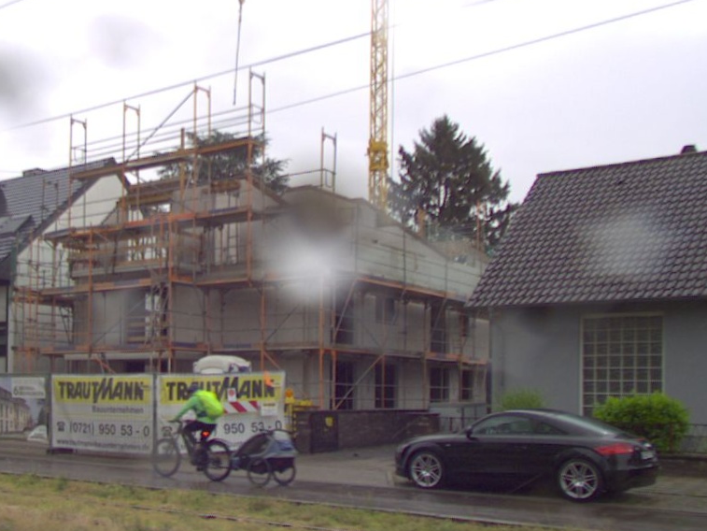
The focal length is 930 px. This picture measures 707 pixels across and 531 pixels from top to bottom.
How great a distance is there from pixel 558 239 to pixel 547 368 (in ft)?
12.0

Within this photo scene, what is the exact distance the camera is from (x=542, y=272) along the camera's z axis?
25.4 m

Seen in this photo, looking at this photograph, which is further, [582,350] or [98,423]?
[582,350]

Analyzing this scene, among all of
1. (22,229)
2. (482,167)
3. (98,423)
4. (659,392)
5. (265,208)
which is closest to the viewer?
(98,423)

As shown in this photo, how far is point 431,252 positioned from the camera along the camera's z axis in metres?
39.5

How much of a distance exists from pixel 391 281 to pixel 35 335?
39.7 ft

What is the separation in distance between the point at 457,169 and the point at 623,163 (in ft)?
141

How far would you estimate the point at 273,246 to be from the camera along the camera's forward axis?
29.7 meters

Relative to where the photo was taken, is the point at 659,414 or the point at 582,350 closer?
the point at 659,414

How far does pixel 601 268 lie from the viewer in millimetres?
24532

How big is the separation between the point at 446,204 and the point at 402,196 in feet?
12.0

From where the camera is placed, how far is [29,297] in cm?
3069

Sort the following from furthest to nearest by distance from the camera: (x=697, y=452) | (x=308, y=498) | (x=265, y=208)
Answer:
(x=265, y=208) > (x=697, y=452) > (x=308, y=498)

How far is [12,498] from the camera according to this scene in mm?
11747

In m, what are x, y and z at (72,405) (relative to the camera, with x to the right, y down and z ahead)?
(-6.69, 3.20, 21.45)

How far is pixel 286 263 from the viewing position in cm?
2943

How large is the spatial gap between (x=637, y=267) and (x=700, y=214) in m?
2.34

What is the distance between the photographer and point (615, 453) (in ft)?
47.6

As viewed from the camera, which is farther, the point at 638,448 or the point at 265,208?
the point at 265,208

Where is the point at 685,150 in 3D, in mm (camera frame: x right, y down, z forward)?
(9470, -3138, 30461)

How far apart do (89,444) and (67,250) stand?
732 inches

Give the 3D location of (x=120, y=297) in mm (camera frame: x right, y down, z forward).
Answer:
(-8293, 1057, 32676)

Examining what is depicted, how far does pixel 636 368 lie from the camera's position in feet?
78.2
